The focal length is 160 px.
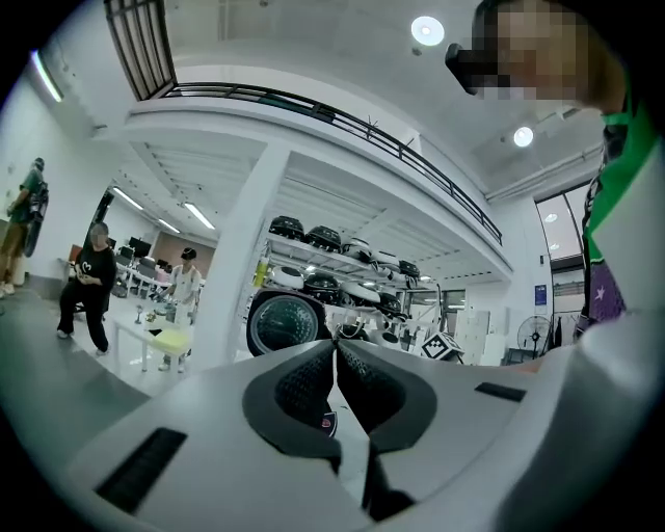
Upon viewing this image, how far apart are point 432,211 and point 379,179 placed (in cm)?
82.7

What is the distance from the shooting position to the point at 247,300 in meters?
1.050

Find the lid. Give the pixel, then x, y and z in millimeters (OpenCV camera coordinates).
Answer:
[277,324], at (-189, 205, 514)

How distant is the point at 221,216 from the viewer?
3.467 meters

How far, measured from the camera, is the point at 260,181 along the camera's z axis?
1.071 meters

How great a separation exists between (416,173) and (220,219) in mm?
4565

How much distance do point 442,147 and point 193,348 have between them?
5236mm

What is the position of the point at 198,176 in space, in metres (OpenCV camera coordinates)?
(-2.275, -1.544, 1.991)

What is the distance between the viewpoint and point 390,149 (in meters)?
2.051

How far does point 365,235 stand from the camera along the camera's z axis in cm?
282.3

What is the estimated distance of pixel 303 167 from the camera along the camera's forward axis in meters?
1.405

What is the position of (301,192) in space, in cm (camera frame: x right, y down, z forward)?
(-45.5, -110.8, 221.9)

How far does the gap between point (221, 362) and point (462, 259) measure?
14.376 ft

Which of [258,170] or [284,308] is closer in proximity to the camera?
[284,308]

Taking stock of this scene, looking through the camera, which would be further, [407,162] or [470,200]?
[470,200]

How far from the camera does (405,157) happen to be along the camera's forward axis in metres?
2.052

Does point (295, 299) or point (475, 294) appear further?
point (475, 294)

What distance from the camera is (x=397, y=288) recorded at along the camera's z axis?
7.230 ft
